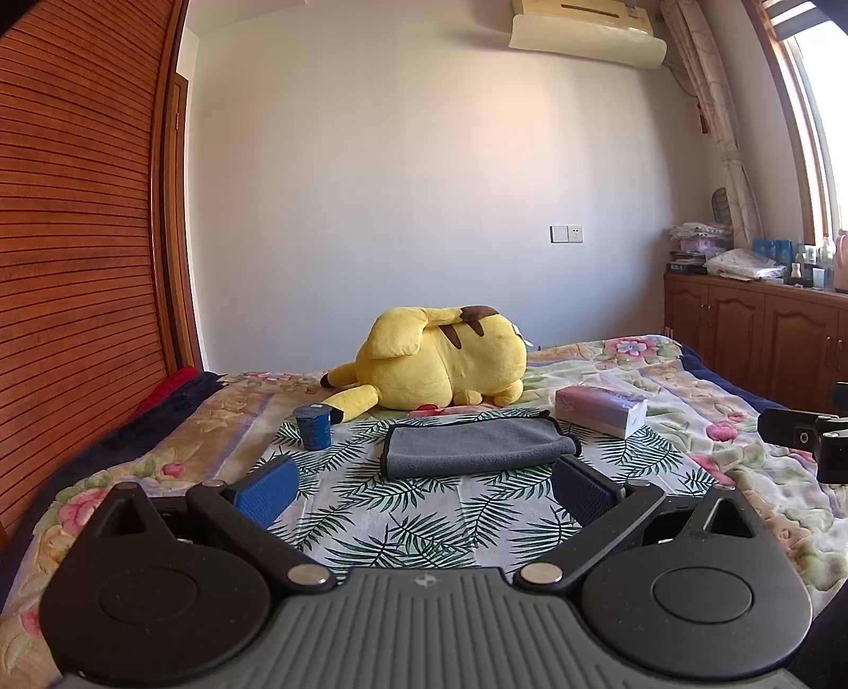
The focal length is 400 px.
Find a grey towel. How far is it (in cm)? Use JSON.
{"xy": [502, 443], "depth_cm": 58.5}
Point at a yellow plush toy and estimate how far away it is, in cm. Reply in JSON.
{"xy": [440, 357], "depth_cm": 83.5}
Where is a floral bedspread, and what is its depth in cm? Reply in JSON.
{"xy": [699, 439], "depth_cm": 57.0}
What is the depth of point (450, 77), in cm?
152.6
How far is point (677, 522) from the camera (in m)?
0.080
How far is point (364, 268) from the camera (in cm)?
175.7
